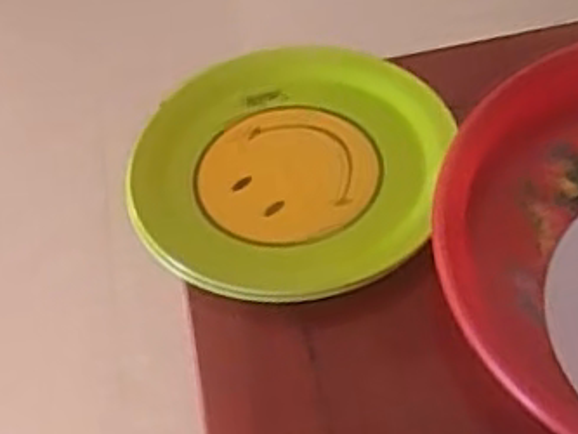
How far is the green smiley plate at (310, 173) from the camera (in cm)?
60.0
